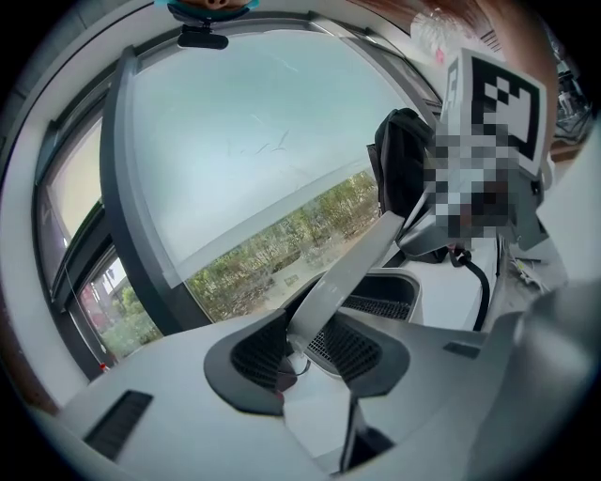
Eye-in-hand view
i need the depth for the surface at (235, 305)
approx. 407 mm

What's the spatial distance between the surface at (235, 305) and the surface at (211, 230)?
approx. 246 mm

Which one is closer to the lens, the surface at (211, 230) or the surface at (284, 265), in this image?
the surface at (211, 230)

